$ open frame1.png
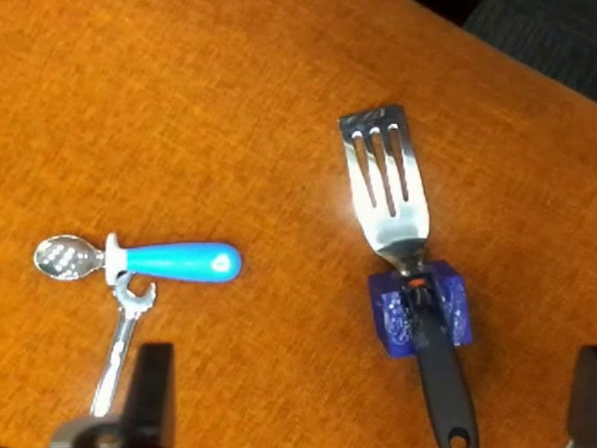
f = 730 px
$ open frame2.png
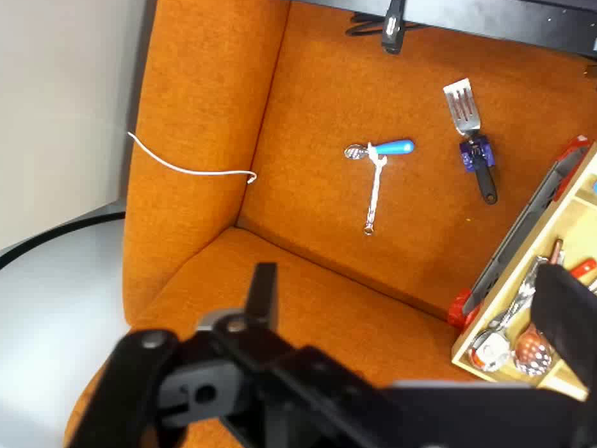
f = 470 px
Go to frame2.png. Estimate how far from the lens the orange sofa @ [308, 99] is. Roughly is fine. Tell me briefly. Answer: I'd say 92 centimetres.
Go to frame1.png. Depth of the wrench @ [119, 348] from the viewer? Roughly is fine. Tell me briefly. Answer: Looks like 47 centimetres.
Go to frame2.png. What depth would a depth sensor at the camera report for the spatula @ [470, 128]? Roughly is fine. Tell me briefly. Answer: About 84 centimetres from the camera.
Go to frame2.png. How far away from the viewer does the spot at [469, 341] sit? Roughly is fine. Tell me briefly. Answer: 86 centimetres from the camera.
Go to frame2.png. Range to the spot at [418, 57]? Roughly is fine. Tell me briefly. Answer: Close to 84 centimetres.
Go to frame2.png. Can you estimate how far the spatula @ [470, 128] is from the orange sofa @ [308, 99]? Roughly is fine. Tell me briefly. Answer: Roughly 31 centimetres in a straight line.
